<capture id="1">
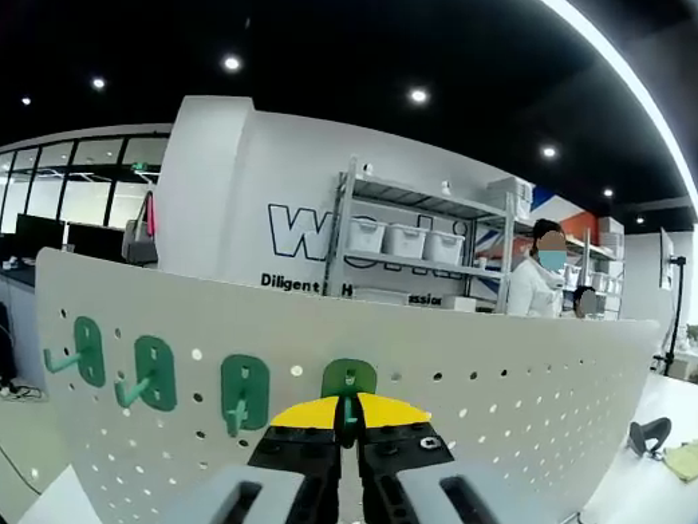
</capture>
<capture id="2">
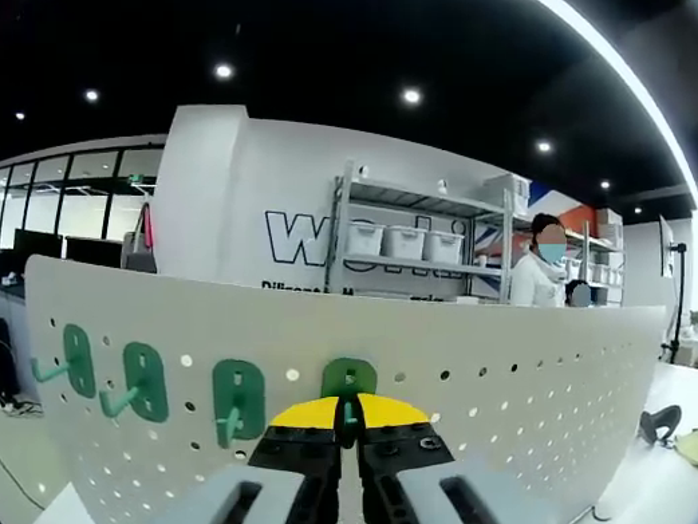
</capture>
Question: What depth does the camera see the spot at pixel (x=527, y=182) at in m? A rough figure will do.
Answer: 2.5 m

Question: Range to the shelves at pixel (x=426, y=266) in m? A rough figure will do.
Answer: 2.1 m

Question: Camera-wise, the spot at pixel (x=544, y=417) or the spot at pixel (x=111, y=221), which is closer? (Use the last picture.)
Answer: the spot at pixel (x=544, y=417)

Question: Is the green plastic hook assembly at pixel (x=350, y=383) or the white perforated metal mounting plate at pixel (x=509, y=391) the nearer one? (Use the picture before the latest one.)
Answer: the green plastic hook assembly

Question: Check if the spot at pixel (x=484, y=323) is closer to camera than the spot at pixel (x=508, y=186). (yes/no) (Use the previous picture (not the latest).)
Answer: yes

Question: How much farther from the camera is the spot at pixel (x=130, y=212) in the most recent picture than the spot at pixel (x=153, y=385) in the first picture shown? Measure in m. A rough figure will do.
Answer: 2.5 m

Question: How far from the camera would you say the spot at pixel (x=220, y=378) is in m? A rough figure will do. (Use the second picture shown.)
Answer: 0.1 m

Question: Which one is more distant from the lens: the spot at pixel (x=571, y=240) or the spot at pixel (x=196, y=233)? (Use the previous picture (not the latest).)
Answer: the spot at pixel (x=571, y=240)

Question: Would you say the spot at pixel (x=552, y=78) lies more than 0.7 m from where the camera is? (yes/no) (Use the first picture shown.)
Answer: yes

